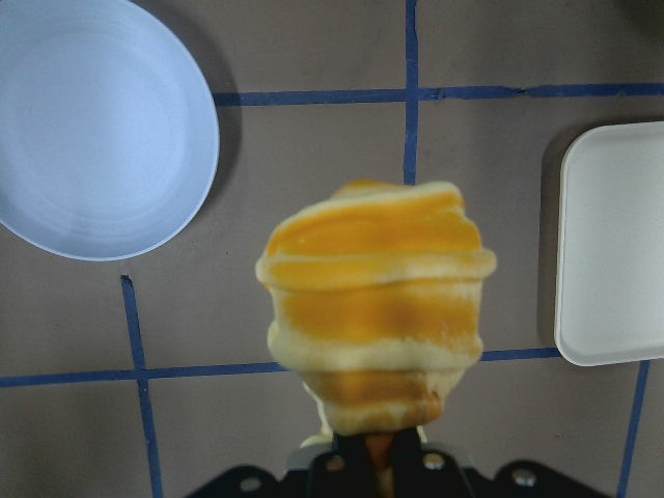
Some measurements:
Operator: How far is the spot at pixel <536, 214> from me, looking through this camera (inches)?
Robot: 16.7 inches
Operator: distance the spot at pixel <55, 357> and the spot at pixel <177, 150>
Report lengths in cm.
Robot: 22.4 centimetres
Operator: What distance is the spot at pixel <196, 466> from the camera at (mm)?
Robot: 473 millimetres
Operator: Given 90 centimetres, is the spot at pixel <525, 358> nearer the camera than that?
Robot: Yep
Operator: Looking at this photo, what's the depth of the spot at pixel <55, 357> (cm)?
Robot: 43.3 centimetres
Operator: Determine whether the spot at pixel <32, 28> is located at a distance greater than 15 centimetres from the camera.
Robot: Yep
